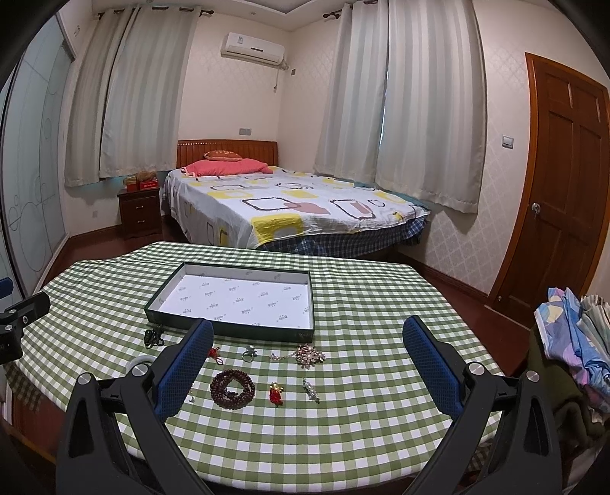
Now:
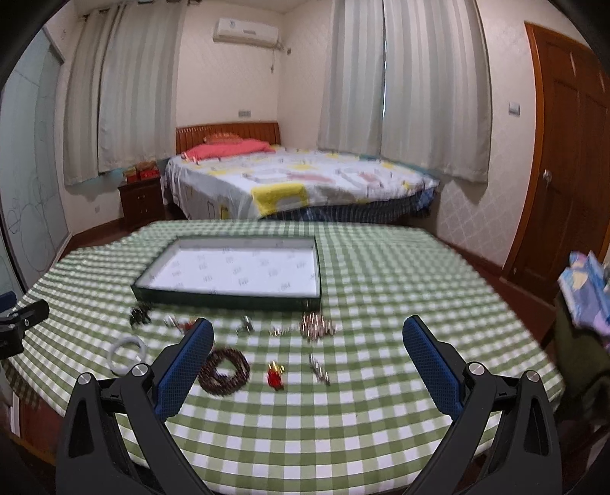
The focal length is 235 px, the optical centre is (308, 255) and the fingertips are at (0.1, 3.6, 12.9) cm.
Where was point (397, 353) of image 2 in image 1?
[376, 379]
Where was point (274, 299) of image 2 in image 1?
[273, 329]
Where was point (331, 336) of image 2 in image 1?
[321, 363]
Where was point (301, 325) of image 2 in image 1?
[296, 353]
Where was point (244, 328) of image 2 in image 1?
[248, 354]
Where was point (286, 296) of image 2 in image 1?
[283, 327]
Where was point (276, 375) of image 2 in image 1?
[276, 393]
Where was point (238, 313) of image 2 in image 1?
[243, 341]
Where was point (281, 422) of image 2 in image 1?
[281, 431]
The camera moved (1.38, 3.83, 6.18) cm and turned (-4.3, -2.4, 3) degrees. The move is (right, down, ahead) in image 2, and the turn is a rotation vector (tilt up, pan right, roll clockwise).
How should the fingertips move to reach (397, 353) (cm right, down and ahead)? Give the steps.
Match in image 1: (376, 379)
Lens distortion: too large to triangulate
Depth ≈ 27.4 cm
Right of the camera ≈ 11.8 cm
Down from the camera ≈ 13.0 cm
Offset = (right, down, depth) - fingertips = (11.8, 13.0, 27.4) - (0.1, 3.6, 12.9) = (11.7, 9.4, 14.5) cm
If I closed now, would that point be between the fingertips? no
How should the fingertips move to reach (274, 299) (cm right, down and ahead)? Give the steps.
Match in image 1: (273, 329)
Lens distortion: too large to triangulate
Depth ≈ 33.0 cm
Right of the camera = (x - centre x) · depth / focal length = (274 - 308) · 33.0 / 235 = -4.8 cm
Down from the camera = (y - centre y) · depth / focal length = (299 - 255) · 33.0 / 235 = 6.2 cm
Offset = (right, down, depth) - fingertips = (-4.8, 6.2, 33.0) - (0.1, 3.6, 12.9) = (-4.9, 2.6, 20.1) cm
If I closed now, would that point be between the fingertips? no
